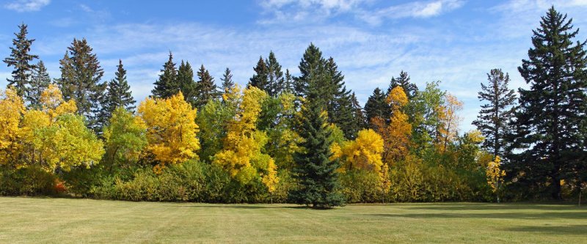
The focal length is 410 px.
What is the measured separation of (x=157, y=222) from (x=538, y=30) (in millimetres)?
39767

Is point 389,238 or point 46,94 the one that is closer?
point 389,238

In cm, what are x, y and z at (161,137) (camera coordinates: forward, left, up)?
(4584, 1474, -172)

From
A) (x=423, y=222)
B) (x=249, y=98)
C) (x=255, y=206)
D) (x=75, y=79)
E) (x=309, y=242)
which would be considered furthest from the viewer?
(x=75, y=79)

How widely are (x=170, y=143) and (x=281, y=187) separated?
1280 cm

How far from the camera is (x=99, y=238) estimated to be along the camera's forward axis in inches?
500

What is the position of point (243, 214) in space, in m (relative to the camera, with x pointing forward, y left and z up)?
(24.55, 3.00, -5.51)

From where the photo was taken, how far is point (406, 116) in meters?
52.7

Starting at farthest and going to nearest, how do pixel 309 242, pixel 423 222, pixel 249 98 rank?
pixel 249 98 > pixel 423 222 > pixel 309 242

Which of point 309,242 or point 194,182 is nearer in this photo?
point 309,242

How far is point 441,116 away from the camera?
54656 millimetres

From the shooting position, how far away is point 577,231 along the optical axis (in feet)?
45.2

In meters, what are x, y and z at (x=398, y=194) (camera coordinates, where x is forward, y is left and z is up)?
(44.59, -11.32, -7.87)

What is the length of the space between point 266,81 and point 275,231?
51.5 m

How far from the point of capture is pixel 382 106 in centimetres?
6494

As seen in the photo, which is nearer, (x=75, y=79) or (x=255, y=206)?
(x=255, y=206)

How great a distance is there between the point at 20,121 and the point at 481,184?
50.5m

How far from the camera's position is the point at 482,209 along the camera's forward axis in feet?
91.2

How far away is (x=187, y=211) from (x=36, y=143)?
23073 mm

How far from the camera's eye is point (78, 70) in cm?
6356

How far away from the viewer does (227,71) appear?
2899 inches

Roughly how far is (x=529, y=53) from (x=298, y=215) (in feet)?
100

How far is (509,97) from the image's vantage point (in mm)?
57344
